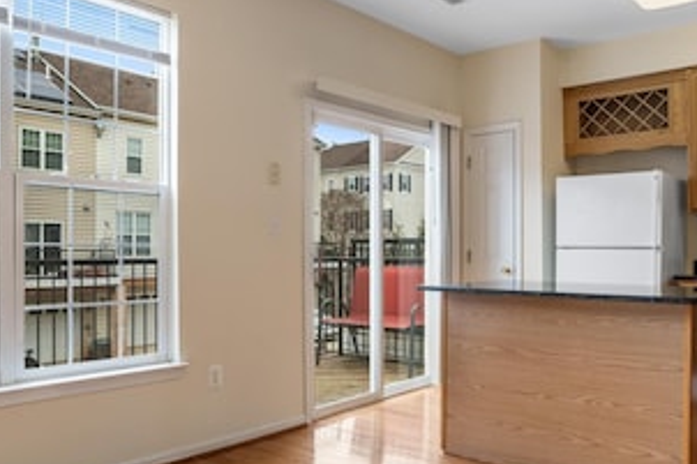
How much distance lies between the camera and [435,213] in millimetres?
5320

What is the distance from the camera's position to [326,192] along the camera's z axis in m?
4.51

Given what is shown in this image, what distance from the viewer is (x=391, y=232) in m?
5.02

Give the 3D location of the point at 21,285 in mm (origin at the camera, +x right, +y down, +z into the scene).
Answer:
(-1423, 237, 2884)

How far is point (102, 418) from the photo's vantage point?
308 centimetres

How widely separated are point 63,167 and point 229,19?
128 cm

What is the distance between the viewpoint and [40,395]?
2871 millimetres

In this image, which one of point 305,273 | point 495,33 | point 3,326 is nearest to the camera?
point 3,326

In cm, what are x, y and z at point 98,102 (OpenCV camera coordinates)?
(-121, -62, 323)

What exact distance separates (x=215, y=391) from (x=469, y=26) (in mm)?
3165

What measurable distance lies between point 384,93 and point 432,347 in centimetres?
208

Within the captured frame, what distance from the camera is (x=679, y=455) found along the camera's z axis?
272 cm

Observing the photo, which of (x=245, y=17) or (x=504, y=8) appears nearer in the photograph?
(x=245, y=17)

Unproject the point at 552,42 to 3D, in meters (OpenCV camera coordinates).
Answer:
(1.62, -1.48, 5.28)

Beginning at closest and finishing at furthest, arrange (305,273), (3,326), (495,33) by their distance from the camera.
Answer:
1. (3,326)
2. (305,273)
3. (495,33)

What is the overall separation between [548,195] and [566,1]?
55.9 inches

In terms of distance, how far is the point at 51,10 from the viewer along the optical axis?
3.09 meters

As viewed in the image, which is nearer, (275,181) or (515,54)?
(275,181)

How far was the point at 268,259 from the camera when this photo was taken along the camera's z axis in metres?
3.90

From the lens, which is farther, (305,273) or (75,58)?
(305,273)

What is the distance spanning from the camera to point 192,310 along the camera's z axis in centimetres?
349

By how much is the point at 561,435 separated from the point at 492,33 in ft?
10.4

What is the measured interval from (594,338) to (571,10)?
8.54 feet
